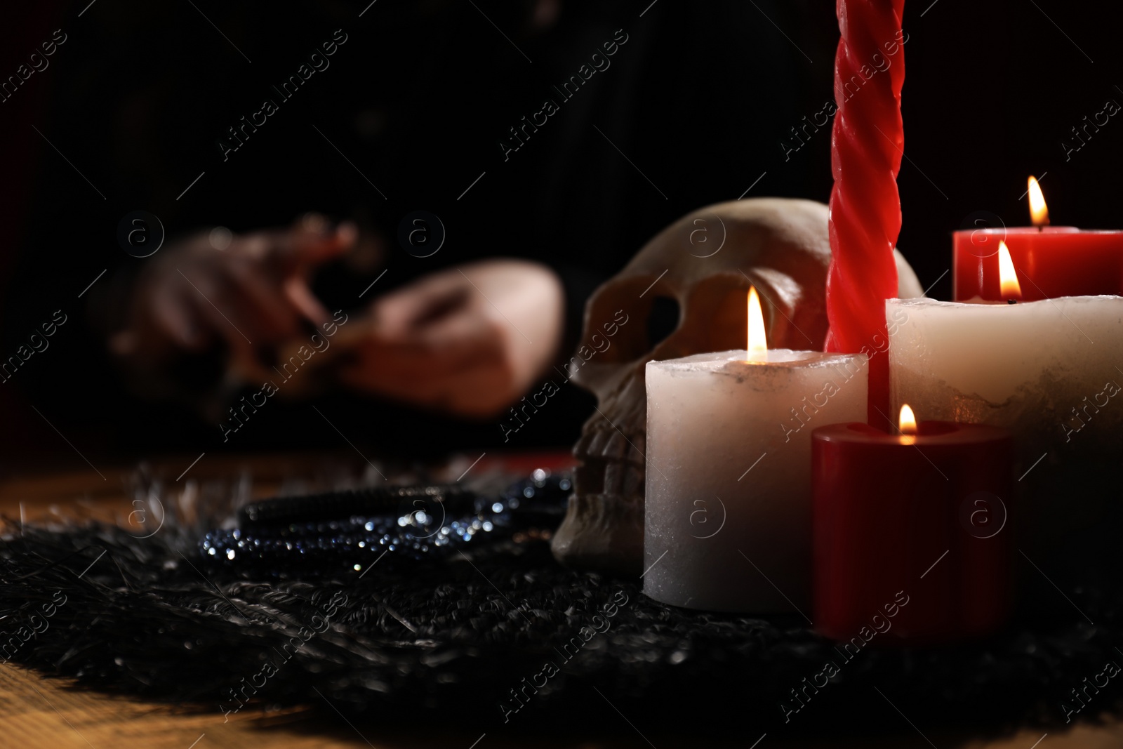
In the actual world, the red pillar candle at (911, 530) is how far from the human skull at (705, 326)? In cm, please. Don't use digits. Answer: fifteen centimetres
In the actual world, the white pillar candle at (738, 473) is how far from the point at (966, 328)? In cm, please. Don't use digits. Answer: nine centimetres
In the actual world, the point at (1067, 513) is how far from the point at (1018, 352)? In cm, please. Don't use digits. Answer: six centimetres
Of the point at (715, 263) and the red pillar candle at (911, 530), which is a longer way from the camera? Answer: the point at (715, 263)
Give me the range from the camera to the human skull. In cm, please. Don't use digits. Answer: sixty-two centimetres
